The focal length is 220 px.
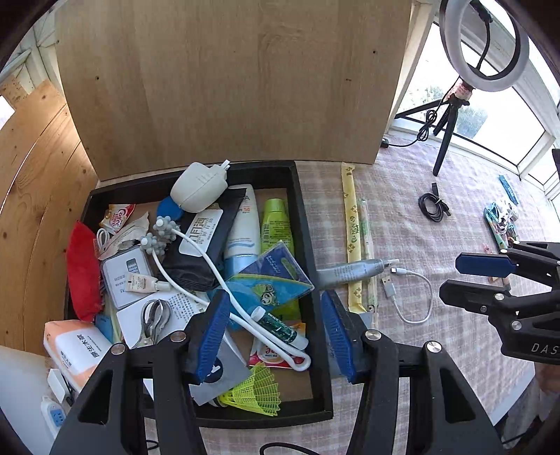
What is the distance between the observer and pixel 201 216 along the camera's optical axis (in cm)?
26.2

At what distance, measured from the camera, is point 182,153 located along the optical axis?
0.317 m

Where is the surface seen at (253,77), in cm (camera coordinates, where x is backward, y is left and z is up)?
(-23.1, 3.2, 21.6)

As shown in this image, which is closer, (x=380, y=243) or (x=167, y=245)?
(x=167, y=245)

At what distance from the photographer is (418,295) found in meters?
0.259

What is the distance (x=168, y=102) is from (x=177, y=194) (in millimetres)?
155

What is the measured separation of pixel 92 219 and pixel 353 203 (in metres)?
0.427

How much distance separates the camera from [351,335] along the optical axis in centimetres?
7.2

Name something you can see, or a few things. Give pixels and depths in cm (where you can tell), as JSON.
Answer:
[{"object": "ring-light tripod", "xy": [448, 132]}, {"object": "black tray", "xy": [301, 224], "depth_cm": 24.7}, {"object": "wooden board", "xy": [227, 80], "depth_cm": 23.0}, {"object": "yellow-green shuttlecock", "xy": [255, 388]}]

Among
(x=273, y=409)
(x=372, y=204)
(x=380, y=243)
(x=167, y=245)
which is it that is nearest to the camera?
(x=273, y=409)

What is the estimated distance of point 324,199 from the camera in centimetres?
32.0

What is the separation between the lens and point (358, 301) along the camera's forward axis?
9.76 inches

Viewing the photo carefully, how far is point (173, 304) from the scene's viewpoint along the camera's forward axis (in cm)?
20.8

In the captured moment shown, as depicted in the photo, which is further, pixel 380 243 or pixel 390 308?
pixel 380 243

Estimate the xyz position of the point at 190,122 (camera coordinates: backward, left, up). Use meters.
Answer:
(-0.275, 0.130, 0.175)

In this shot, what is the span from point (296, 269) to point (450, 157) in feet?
1.795

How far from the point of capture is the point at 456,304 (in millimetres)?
105

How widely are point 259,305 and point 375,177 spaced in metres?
0.293
